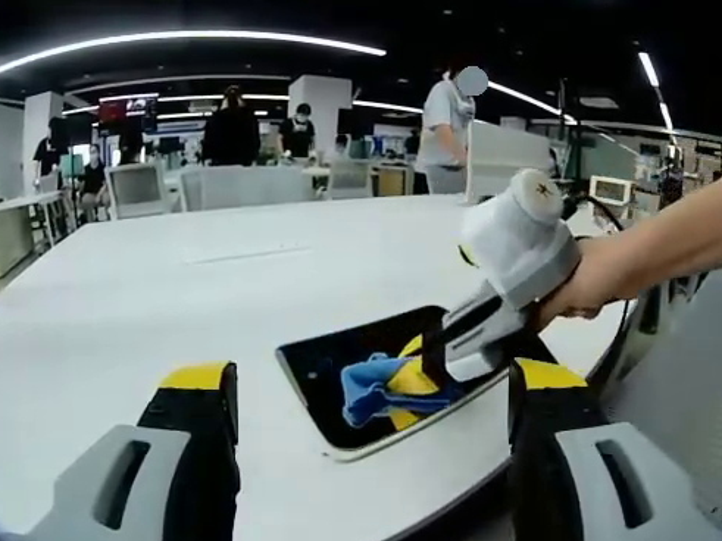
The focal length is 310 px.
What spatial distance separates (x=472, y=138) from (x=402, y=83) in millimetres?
5217

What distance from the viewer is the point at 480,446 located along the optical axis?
20.5 centimetres

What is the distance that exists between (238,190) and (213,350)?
101.7 cm

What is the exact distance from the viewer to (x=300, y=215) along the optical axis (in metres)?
1.02

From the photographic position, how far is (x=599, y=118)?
13.719 feet

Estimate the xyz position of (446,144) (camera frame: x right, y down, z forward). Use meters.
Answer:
(0.509, -0.744, 1.696)

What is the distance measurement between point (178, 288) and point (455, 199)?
1.38 m

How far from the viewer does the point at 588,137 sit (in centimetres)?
405.8

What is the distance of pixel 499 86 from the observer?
14.572 ft

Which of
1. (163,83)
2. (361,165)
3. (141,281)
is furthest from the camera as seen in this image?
(163,83)

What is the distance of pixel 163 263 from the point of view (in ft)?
1.79

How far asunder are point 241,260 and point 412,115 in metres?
5.92

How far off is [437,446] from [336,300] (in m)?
0.27

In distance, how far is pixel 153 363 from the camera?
27.3 centimetres

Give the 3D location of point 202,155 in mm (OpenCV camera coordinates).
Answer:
(-1305, -899, 2159)

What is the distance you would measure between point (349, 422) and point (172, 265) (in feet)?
1.63

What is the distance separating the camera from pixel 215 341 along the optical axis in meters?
0.33

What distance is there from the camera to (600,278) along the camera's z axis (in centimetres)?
15.8

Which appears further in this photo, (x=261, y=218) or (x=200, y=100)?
(x=200, y=100)

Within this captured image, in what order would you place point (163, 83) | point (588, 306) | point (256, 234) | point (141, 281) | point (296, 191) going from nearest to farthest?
1. point (588, 306)
2. point (141, 281)
3. point (256, 234)
4. point (296, 191)
5. point (163, 83)

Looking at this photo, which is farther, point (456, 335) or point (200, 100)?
point (200, 100)

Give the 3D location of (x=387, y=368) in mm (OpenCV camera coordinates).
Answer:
(22, 83, 254)

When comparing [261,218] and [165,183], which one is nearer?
[261,218]
